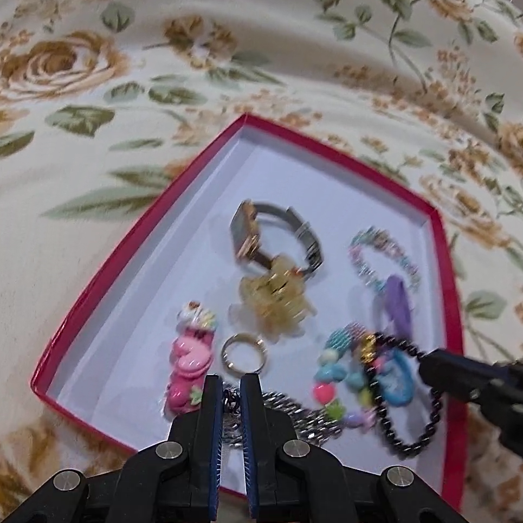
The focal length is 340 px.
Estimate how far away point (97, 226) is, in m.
0.200
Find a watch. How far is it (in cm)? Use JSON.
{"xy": [245, 225], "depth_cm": 19.7}
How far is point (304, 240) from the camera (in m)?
0.228
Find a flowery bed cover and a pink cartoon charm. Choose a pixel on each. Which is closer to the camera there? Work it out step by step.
Flowery bed cover: pixel (103, 54), depth ~ 32.2 cm
Pink cartoon charm: pixel (197, 323), depth ~ 16.8 cm
Comparison: 16.8 < 32.2
Closer: pink cartoon charm
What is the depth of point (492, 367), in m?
0.139
